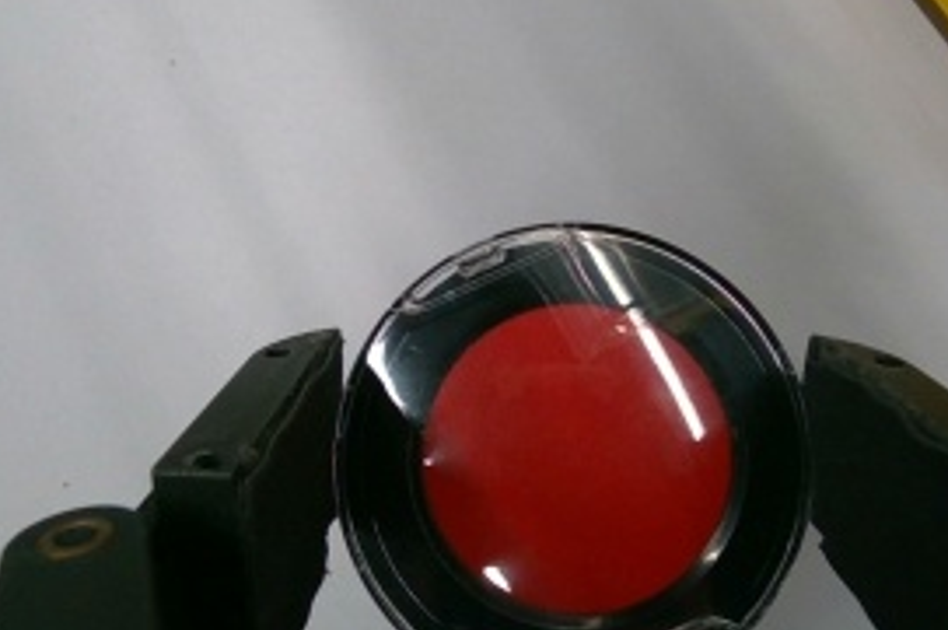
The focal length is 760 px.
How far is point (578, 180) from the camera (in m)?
0.181
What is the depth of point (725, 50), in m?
0.186
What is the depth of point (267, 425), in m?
0.073
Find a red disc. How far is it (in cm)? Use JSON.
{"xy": [575, 474], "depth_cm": 8.2}
